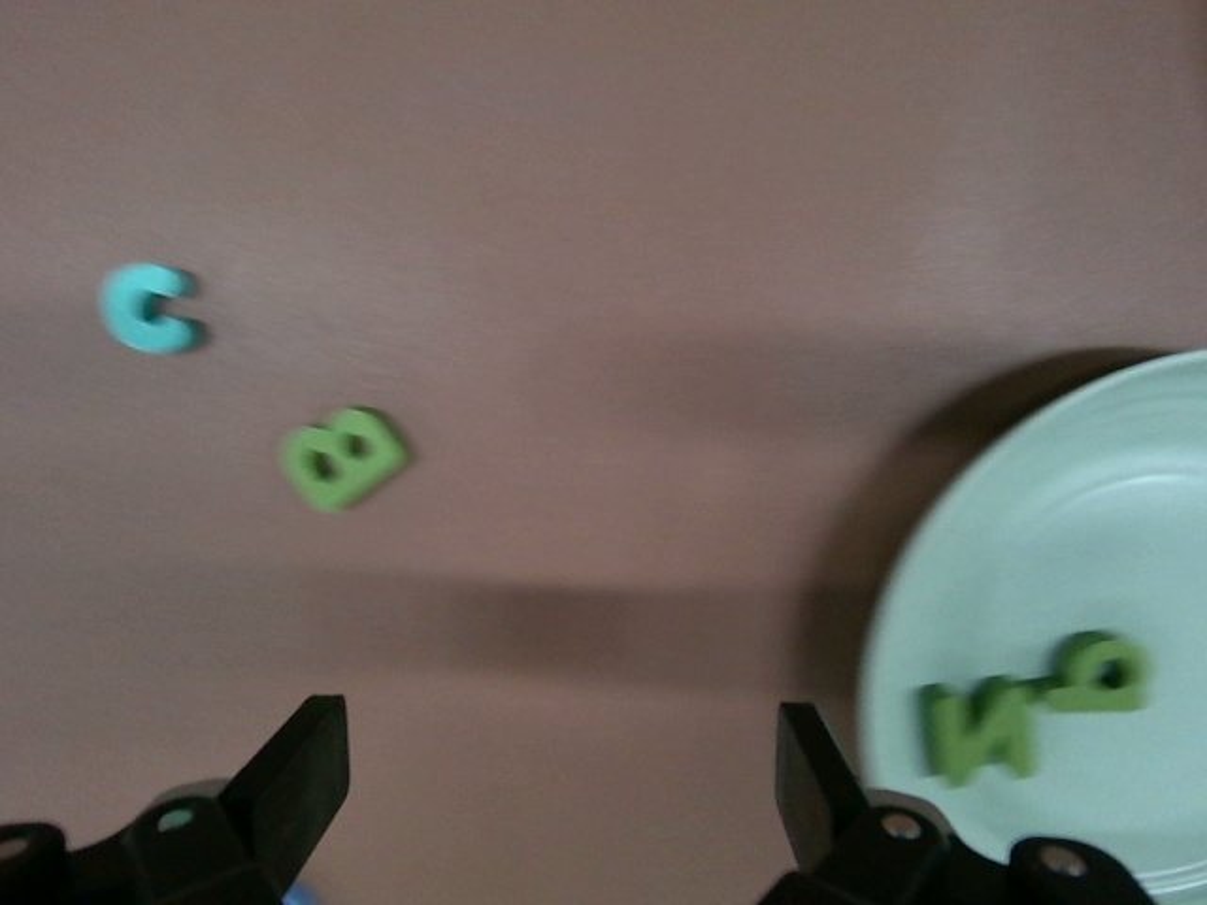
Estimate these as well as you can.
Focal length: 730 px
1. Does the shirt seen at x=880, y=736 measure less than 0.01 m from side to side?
Not in the image.
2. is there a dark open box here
No.
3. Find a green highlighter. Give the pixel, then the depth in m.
Not in the image.
